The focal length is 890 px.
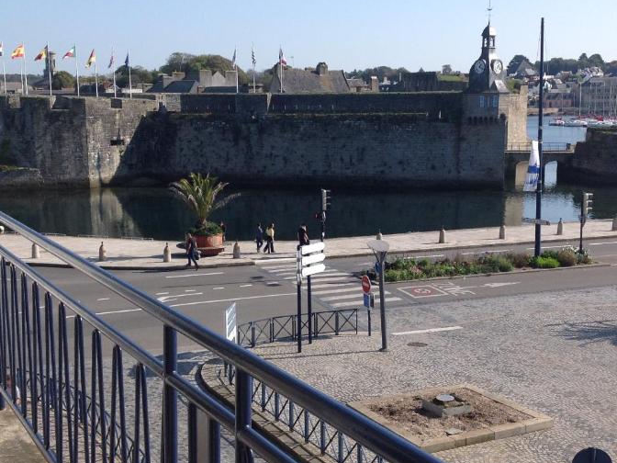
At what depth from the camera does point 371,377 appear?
16001 mm

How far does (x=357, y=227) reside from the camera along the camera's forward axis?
1839 inches

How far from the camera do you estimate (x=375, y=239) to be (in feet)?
109

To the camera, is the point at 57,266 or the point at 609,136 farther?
the point at 609,136

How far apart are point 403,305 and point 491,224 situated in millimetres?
25205

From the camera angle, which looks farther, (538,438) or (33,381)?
(538,438)

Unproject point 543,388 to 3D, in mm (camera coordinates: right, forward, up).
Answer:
(3977, 15166, -2654)

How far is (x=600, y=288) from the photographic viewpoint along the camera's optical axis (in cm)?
2397

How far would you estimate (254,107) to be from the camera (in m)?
68.4

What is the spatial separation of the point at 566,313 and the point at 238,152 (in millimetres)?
49394

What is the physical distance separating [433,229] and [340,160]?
21779 millimetres

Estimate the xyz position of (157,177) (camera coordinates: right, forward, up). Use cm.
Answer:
(-1143, 6769, 407)

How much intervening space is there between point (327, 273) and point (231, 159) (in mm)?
42503

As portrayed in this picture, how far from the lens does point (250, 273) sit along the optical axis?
2717 cm

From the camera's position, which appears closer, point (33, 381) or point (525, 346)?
point (33, 381)

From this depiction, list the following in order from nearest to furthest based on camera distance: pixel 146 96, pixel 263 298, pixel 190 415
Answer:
1. pixel 190 415
2. pixel 263 298
3. pixel 146 96

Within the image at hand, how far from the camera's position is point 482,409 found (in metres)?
13.7

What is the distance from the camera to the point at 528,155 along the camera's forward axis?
2411 inches

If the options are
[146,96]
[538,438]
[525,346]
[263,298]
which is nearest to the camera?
[538,438]

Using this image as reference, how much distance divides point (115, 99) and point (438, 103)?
23738 millimetres

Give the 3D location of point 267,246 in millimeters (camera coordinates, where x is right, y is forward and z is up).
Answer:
(-1422, 31110, -526)

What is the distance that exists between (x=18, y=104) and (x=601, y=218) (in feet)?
132

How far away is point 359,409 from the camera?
13.6 meters
